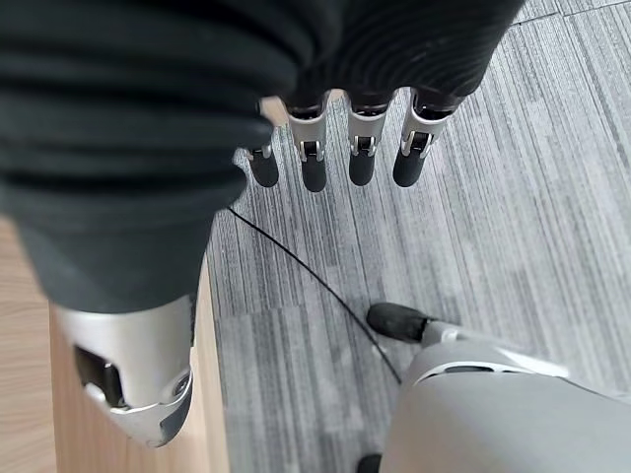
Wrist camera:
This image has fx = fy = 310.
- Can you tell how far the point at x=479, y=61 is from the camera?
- 3.2 in
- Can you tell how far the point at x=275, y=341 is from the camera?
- 24.7 in
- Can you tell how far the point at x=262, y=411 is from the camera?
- 24.0 in
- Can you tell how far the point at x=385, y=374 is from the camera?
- 22.9 in
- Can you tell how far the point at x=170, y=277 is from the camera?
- 2.7 in
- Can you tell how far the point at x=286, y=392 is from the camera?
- 23.9 in
